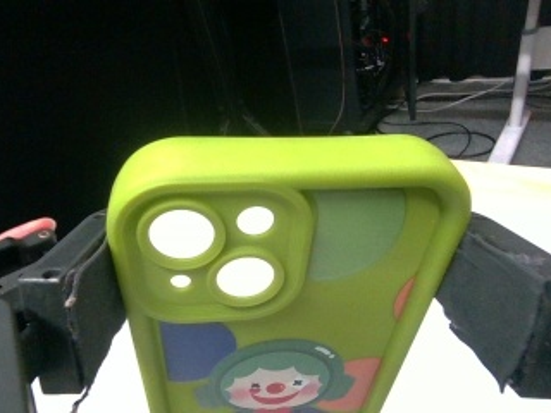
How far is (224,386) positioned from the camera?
105 mm

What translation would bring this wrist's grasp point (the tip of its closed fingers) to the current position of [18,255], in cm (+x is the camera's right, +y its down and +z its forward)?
(-11.9, 1.7, 5.1)

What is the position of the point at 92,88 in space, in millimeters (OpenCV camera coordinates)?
(-567, -365, 1107)

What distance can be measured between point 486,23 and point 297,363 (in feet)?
7.189

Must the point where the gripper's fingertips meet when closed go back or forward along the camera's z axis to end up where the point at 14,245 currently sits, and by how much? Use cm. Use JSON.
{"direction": "forward", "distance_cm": 5.0}

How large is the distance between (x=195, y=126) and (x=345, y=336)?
154.5 cm

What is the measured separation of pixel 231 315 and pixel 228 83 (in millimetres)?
1527

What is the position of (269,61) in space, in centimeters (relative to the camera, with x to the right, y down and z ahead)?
(-2.6, -55.6, 142.8)

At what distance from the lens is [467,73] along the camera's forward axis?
6.633 ft

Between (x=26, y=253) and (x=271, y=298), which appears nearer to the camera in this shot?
(x=271, y=298)

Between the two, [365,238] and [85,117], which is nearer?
[365,238]

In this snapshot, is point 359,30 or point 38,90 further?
point 359,30

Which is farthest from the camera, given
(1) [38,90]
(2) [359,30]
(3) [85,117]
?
(2) [359,30]

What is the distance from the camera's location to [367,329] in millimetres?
97

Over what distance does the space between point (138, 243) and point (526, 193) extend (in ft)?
1.443

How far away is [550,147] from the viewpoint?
148.5cm

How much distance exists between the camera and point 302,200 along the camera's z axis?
74mm

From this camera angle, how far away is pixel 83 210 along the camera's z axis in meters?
1.149

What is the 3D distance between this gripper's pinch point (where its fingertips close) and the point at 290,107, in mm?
1466

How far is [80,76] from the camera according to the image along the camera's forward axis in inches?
41.95

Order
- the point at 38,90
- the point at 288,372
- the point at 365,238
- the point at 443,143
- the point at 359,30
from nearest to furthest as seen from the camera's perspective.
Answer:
the point at 365,238
the point at 288,372
the point at 38,90
the point at 443,143
the point at 359,30

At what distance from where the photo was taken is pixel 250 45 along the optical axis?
4.685ft

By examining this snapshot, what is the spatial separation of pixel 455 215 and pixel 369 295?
2.7cm

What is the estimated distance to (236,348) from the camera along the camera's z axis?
0.313 feet

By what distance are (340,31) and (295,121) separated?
0.367m

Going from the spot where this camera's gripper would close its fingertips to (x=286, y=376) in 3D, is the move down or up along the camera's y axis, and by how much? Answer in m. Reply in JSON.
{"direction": "down", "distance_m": 0.041}

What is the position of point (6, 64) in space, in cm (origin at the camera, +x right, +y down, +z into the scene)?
(-68.0, -35.9, 88.3)
